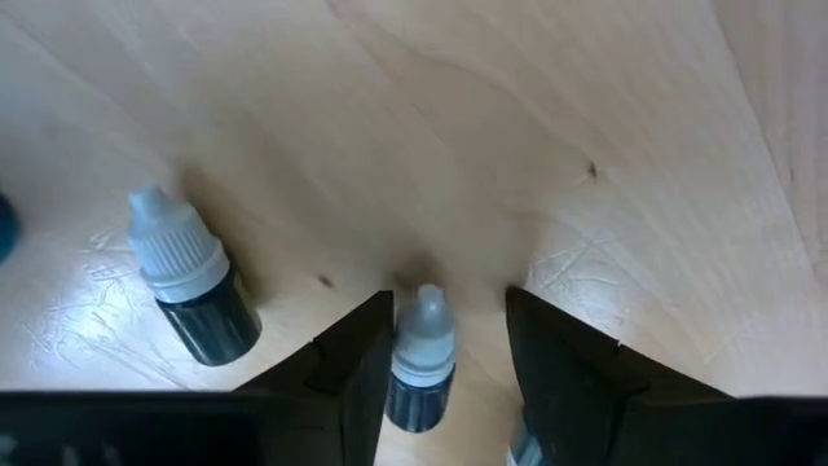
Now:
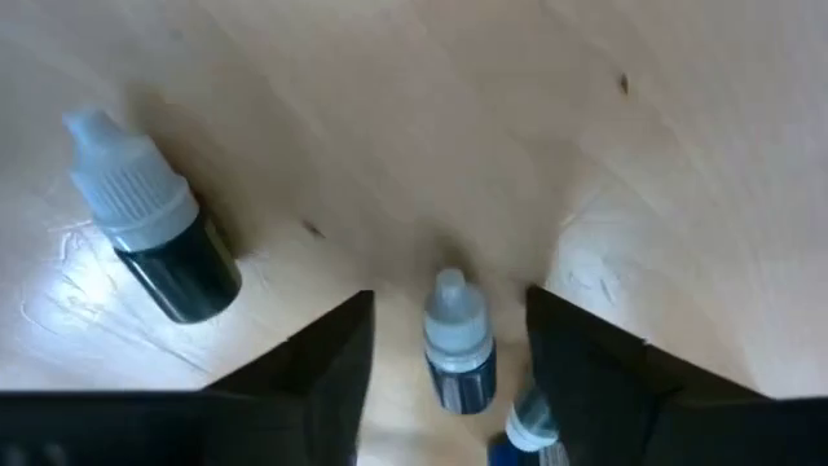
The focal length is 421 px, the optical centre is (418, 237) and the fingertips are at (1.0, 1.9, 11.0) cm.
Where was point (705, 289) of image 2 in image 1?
[682, 340]
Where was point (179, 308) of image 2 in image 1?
[207, 352]
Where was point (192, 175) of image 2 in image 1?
[224, 236]
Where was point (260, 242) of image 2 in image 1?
[278, 292]
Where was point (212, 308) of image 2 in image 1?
[235, 352]
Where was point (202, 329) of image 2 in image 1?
[221, 368]
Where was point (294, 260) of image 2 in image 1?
[307, 308]
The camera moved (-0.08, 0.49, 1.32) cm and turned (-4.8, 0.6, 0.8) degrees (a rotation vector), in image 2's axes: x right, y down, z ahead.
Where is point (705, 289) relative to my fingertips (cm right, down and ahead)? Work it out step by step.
Match in image 1: (682, 340)
Lens distortion: small
Corrected for the turn = (682, 340) rotated by (4.8, -0.6, -0.8) degrees = (673, 299)
Disparity in x = 673 - 705 = -32 px
Pixels from centre = 673 - 418 = 255 px
Depth = (focal length × move right - pixels from centre × move ahead) / disparity = (421 × (-0.08) - 255 × 1.32) / (-32) = (-33.68 - 336.6) / (-32) = -370.28 / (-32) = 11.6 cm
Right of the camera = (x - centre x) × depth / focal length = (705 - 418) × 11.6 / 421 = 7.9 cm
Down from the camera = (y - centre y) × depth / focal length = (289 - 237) × 11.6 / 421 = 1.4 cm
Offset = (right, down, depth) - fingertips = (7.9, 1.4, 11.6) - (1.0, 1.9, 11.0) = (6.9, -0.5, 0.6) cm
Would closing now pinch that exact spot? no
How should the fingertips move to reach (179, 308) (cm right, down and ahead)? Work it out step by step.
Match in image 1: (207, 352)
Lens distortion: small
Corrected for the turn = (207, 352) rotated by (4.8, -0.6, -0.8) degrees = (207, 318)
Disparity in x = 207 - 179 = 28 px
Pixels from centre = 207 - 418 = -211 px
Depth = (focal length × move right - pixels from centre × move ahead) / disparity = (421 × (-0.08) - (-211) × 1.32) / 28 = (-33.68 - (-278.52)) / 28 = 244.84 / 28 = 8.7 cm
Right of the camera = (x - centre x) × depth / focal length = (179 - 418) × 8.7 / 421 = -4.9 cm
Down from the camera = (y - centre y) × depth / focal length = (308 - 237) × 8.7 / 421 = 1.5 cm
Offset = (right, down, depth) - fingertips = (-4.9, 1.5, 8.7) - (1.0, 1.9, 11.0) = (-5.9, -0.4, -2.3) cm
Would closing now pinch that exact spot? no
